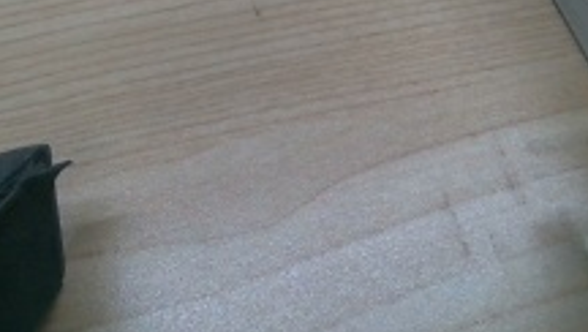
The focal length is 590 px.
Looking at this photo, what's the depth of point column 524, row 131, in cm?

11.2 cm

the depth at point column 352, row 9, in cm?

12.2 cm

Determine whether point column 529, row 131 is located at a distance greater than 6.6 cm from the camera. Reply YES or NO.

YES

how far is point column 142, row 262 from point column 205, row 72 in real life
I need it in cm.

3.9 cm

